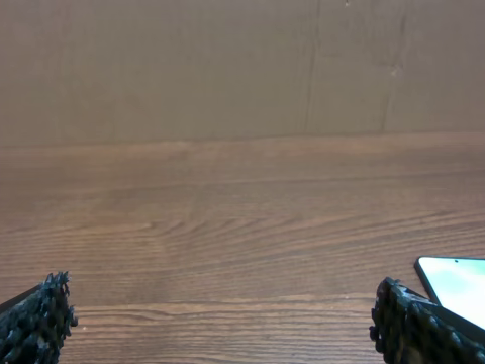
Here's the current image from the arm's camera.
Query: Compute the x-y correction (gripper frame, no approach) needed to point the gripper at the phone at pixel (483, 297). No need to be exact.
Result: 9 inches right / 6 inches down
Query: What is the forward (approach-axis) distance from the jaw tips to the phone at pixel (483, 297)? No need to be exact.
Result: 5 inches
